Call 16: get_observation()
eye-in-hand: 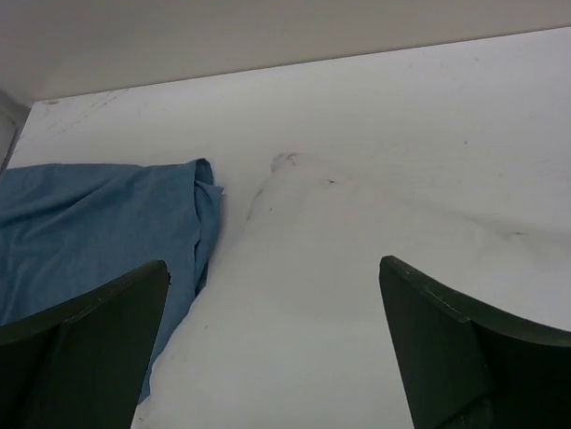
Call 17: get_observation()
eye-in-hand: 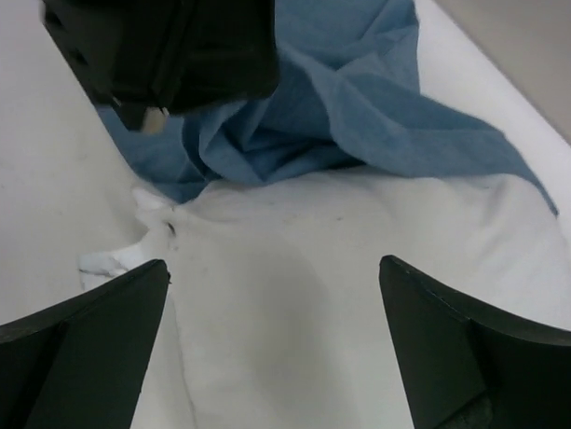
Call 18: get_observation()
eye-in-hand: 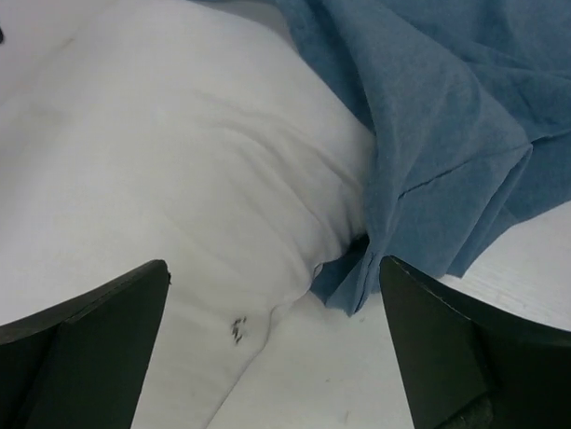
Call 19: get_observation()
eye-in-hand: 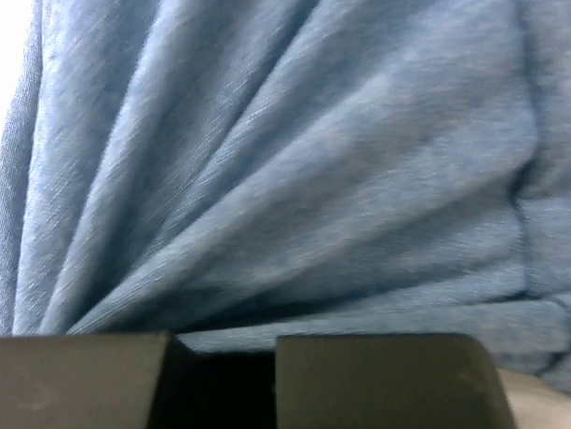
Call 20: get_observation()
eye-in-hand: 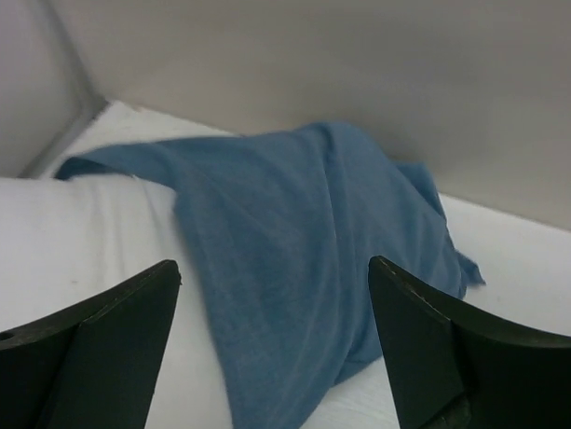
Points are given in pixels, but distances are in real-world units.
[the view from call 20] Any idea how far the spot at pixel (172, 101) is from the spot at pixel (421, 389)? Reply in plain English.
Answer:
approx 792 mm
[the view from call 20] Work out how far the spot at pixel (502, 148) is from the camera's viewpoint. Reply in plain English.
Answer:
Close to 554 mm.
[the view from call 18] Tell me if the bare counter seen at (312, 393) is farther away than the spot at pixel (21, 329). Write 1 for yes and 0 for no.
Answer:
1
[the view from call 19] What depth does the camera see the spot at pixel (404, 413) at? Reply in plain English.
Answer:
About 29 mm.
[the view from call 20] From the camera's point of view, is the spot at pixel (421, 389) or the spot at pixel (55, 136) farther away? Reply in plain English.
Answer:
It's the spot at pixel (55, 136).
